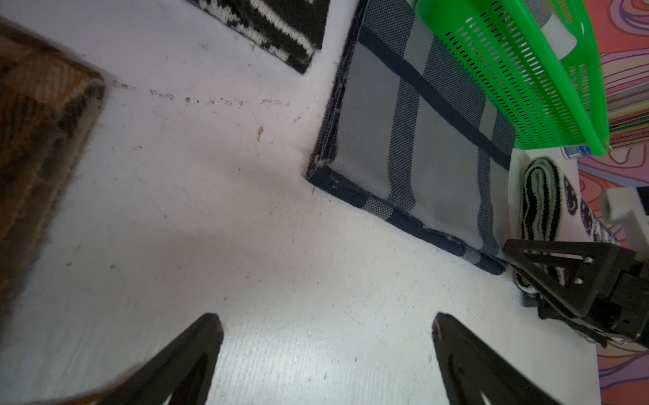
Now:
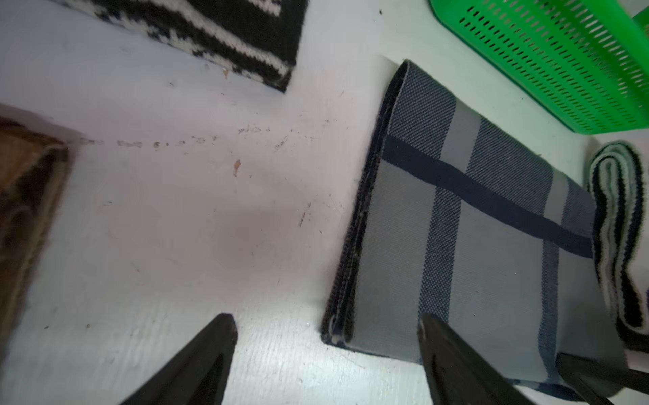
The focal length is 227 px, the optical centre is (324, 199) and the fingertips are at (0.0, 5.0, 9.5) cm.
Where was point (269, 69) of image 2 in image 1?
[300, 47]
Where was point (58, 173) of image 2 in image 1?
[92, 110]
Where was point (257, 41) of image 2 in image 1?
[293, 21]
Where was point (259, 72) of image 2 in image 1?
[289, 49]
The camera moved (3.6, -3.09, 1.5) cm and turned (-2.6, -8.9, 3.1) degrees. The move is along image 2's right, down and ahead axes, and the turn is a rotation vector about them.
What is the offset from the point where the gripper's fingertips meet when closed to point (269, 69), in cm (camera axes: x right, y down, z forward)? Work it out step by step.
Same point in image 1: (300, 47)
Lens distortion: small
With the camera's turn undone = (300, 47) rotated by (2.6, 8.9, -3.1) degrees = (326, 33)
Disparity in x = 326 − 269 = 57 px
Pixels from centre = 326 − 324 = 2 px
Depth = (focal length × move right − pixels from centre × move ahead) ÷ disparity = (227 × 3.6 − 2 × 1.5) ÷ 57 = (817.2 − 3) ÷ 57 = 814.2 ÷ 57 = 14.3 cm
Right of the camera ≈ -3.5 cm
Down from the camera ≈ -7.7 cm
Offset = (right, down, depth) − fingertips = (-3.5, -7.7, 14.3) − (0.0, 5.0, 9.5) = (-3.5, -12.7, 4.8) cm
Between the fingers? no
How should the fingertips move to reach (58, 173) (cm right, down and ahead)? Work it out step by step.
Same point in image 1: (92, 110)
Lens distortion: small
With the camera's turn undone = (92, 110) rotated by (2.6, 8.9, -3.1) degrees = (148, 121)
Disparity in x = 148 − 58 = 90 px
Pixels from centre = 148 − 324 = -176 px
Depth = (focal length × move right − pixels from centre × move ahead) ÷ disparity = (227 × 3.6 − (-176) × 1.5) ÷ 90 = (817.2 − (-264)) ÷ 90 = 1081.2 ÷ 90 = 12.0 cm
Right of the camera = (x − centre x) × depth ÷ focal length = (58 − 324) × 12.0 ÷ 227 = -14.1 cm
Down from the camera = (y − centre y) × depth ÷ focal length = (173 − 199) × 12.0 ÷ 227 = -1.4 cm
Offset = (right, down, depth) − fingertips = (-14.1, -1.4, 12.0) − (0.0, 5.0, 9.5) = (-14.1, -6.4, 2.5) cm
Between the fingers? no
